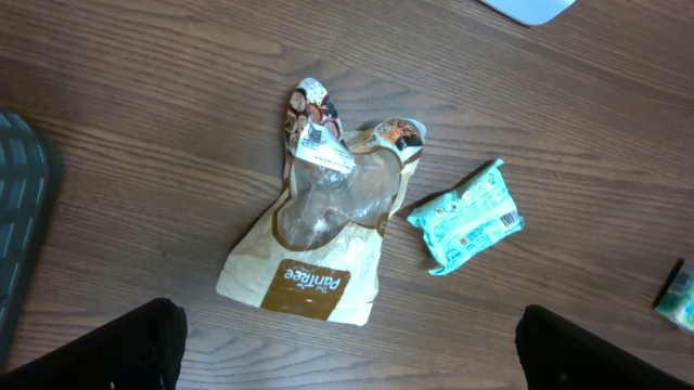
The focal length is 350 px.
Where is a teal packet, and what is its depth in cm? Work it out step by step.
Location: (466, 217)
Edges: (450, 190), (485, 248)
Size in pixels = sqrt((485 - 450)**2 + (248 - 190)**2) = 68 px
True size ~ 7.0 cm
Distance from the camera = focal length * true size / size in pixels = 350 * 7.0 / 68 = 36.0 cm
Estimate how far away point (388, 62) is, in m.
0.351
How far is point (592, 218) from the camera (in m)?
0.407
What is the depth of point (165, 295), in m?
0.332
